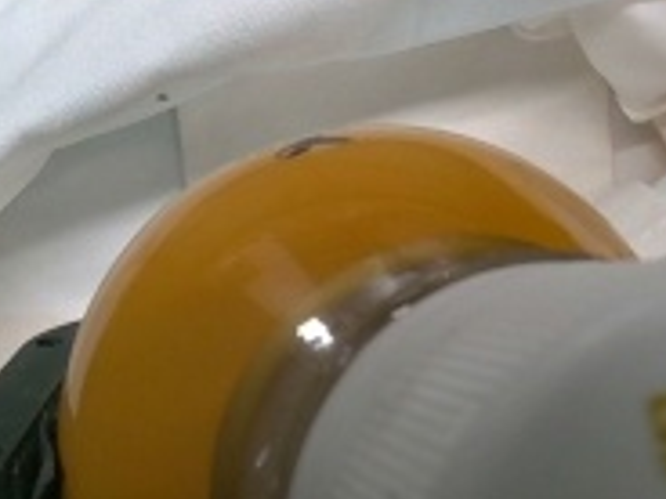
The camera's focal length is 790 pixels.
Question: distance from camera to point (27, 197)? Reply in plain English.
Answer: In camera coordinates, point (27, 197) has a depth of 253 mm.

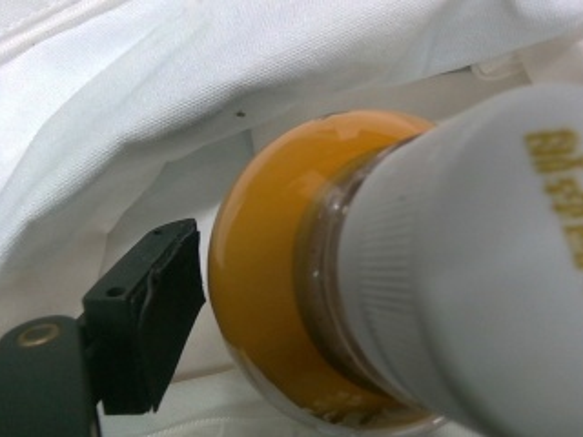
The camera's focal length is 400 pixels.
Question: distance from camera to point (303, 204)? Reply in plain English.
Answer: In camera coordinates, point (303, 204) has a depth of 80 mm.

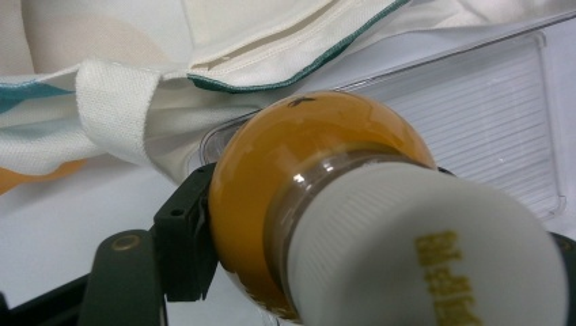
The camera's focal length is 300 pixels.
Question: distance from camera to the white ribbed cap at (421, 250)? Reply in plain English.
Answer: In camera coordinates, the white ribbed cap at (421, 250) has a depth of 48 mm.

